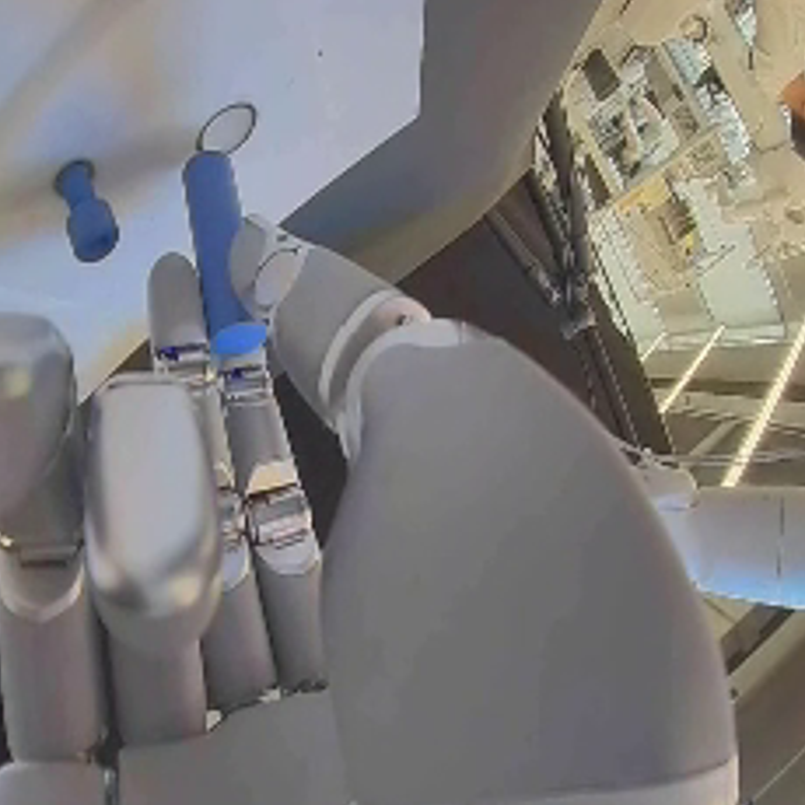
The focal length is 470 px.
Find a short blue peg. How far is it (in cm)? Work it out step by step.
Pixel: (82, 208)
Edge pixels: (74, 164), (101, 261)
Span in pixels = √((101 − 74)² + (261 − 164)²) = 101 px
True span ≈ 2.4 cm
Depth = focal length × true span / span in pixels = 470 × 2.4 / 101 = 11.2 cm
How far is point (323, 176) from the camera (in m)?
0.228
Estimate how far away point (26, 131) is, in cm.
8.7
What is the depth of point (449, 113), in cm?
26.3
